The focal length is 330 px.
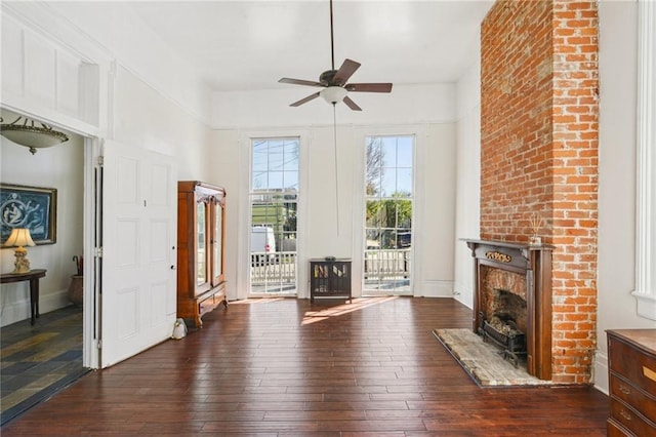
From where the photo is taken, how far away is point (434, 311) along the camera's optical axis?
511 cm

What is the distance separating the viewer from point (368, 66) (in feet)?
17.1

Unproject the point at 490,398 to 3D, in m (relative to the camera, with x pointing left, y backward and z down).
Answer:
(-1.30, -2.63, 1.44)

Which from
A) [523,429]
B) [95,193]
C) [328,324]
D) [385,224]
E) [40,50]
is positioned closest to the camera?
[523,429]

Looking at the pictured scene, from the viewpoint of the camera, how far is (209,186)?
4832 millimetres

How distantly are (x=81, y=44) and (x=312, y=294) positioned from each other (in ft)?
14.9

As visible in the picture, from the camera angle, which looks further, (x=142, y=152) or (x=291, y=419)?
(x=142, y=152)

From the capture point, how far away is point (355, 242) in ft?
20.0

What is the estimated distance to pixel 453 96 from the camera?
19.6 feet

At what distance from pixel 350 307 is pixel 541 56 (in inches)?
163

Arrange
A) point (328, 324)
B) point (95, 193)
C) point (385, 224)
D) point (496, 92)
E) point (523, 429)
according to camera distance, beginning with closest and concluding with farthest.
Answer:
point (523, 429)
point (95, 193)
point (496, 92)
point (328, 324)
point (385, 224)

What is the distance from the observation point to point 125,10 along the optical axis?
11.9 feet

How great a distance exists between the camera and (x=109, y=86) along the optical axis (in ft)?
11.0

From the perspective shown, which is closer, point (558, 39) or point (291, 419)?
point (291, 419)

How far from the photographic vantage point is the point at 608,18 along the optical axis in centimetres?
268

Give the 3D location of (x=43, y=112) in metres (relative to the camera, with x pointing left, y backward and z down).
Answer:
(2.26, -2.61, -0.84)

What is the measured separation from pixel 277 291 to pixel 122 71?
4.20 metres

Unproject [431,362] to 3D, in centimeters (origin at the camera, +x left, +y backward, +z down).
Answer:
(-103, -328, 144)

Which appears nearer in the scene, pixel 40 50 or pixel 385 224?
pixel 40 50

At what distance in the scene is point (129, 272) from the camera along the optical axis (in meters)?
3.43

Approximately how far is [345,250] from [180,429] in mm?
4166

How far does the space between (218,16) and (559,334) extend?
4.90 metres

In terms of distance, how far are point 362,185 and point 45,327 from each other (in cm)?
514
